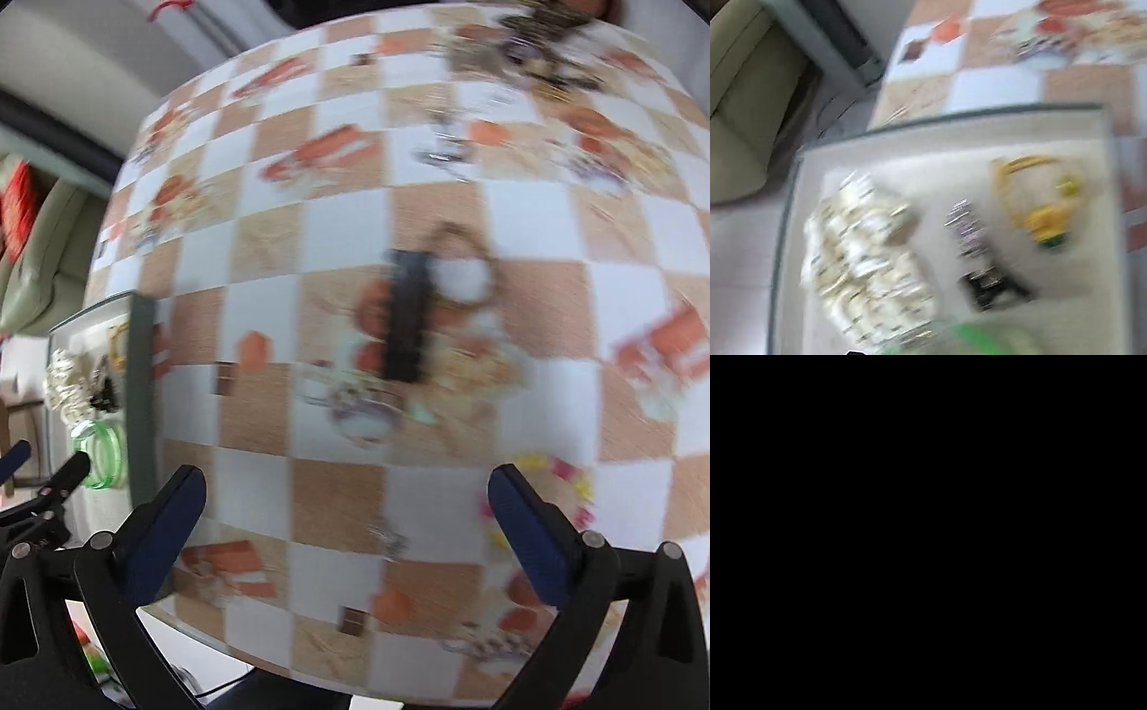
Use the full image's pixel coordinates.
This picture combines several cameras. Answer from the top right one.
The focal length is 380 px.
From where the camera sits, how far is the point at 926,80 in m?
0.303

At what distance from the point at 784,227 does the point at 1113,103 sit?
0.235 m

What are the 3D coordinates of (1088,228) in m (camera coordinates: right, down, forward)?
(0.088, 0.027, 0.198)

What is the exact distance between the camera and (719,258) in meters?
1.198

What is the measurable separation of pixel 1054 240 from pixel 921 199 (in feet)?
0.299

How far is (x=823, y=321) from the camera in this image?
241 mm

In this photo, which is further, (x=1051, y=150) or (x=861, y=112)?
(x=861, y=112)

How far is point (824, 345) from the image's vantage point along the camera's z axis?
0.765 feet

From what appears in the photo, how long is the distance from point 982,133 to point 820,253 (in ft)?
0.393

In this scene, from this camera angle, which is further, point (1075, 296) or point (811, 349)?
point (811, 349)

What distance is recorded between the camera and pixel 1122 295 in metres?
0.150

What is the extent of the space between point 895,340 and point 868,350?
0.076 ft

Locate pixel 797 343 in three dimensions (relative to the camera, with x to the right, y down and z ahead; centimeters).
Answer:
(-9.5, 10.5, 23.6)

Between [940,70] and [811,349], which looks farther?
[940,70]

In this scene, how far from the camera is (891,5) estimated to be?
0.965m

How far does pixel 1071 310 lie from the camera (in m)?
0.181

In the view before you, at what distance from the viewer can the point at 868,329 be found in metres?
0.205
